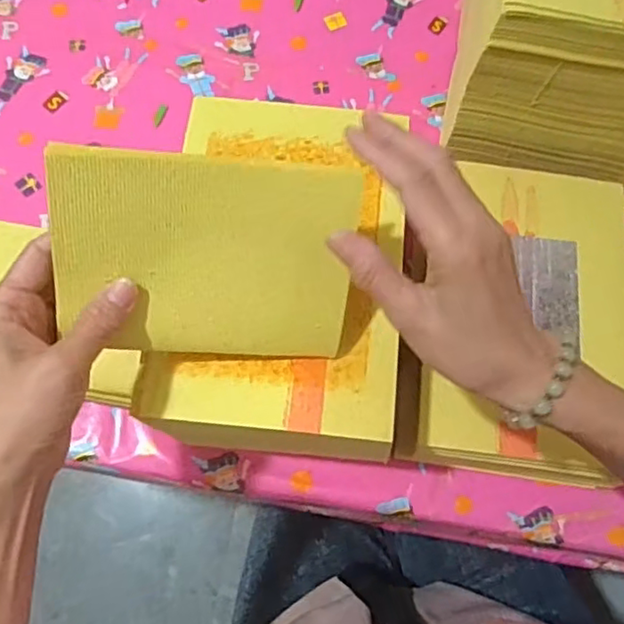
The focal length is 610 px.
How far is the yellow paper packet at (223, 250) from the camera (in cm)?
32.9
